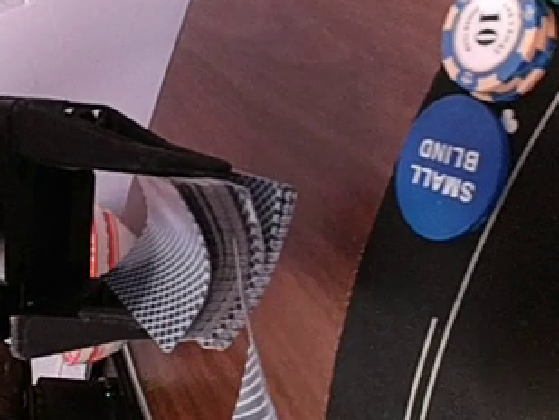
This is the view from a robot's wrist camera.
The range from the camera to the spot at (454, 143) is 19.2 cm.
Checking the spot at (525, 348) against the spot at (223, 268), the one with less depth is the spot at (525, 348).
Subtracting the depth of the spot at (529, 78) from that of the spot at (53, 49) gives 34.6 cm.
The spot at (228, 362) appears at a camera distance of 31.8 cm.
The distance from the camera to the spot at (384, 163) comes out to 23.4 cm.
The spot at (223, 268) lies at a distance from the spot at (384, 163) of about 7.6 cm.
